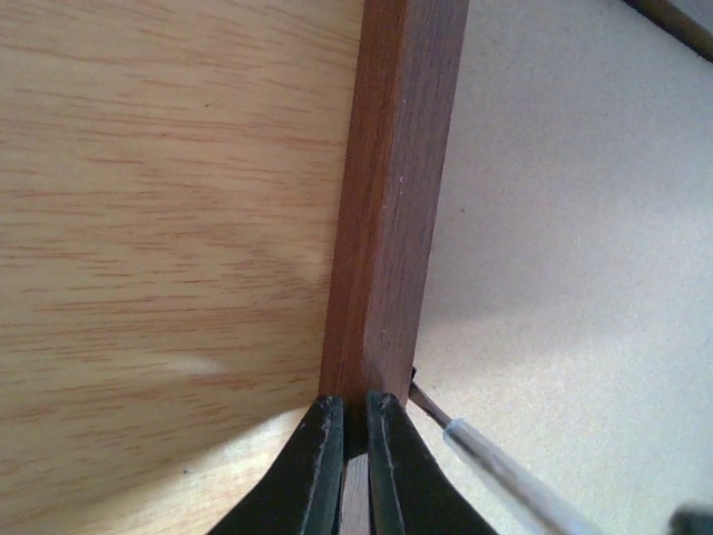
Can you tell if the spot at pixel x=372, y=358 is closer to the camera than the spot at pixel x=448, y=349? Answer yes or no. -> yes
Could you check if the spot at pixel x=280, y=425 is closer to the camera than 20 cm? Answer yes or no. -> yes
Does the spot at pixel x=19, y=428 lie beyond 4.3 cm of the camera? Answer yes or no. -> yes
